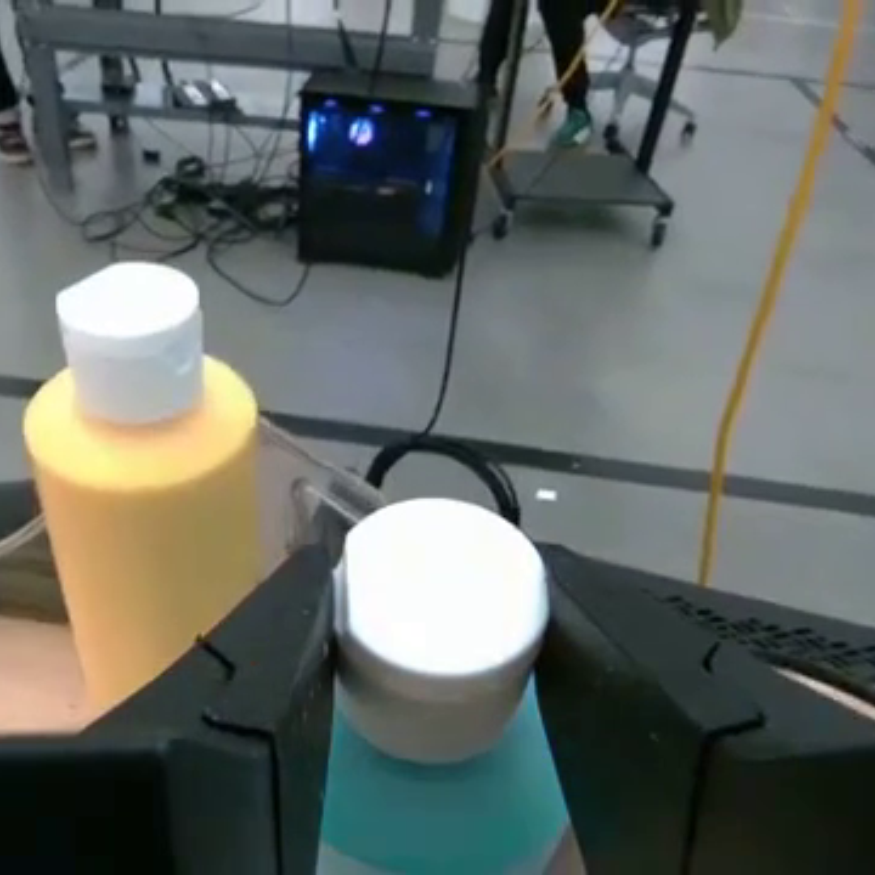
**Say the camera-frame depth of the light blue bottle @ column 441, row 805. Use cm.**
Estimated at 10.1 centimeters.

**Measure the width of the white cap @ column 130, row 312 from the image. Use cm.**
Approximately 2.6 centimeters.

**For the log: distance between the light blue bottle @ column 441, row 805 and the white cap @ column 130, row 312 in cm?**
Straight line: 10.3 centimeters.

